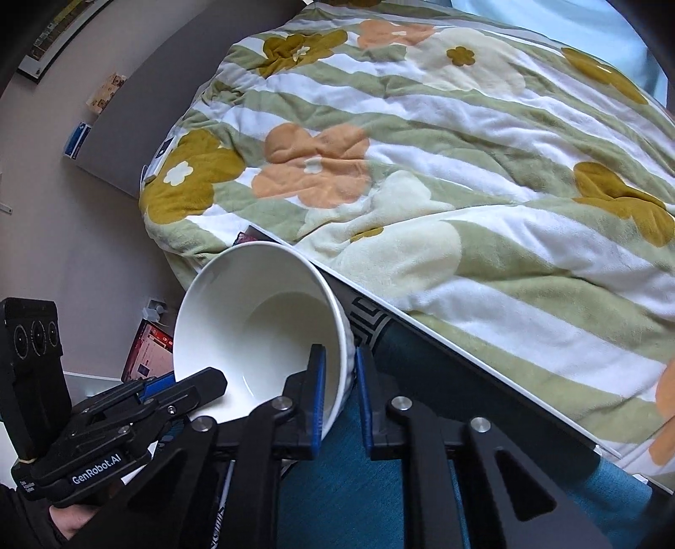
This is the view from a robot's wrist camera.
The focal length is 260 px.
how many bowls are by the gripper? There is one bowl.
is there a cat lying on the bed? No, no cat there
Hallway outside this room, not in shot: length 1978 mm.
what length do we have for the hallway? 1978 mm
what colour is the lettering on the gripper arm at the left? White
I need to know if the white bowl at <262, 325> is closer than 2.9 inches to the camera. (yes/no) no
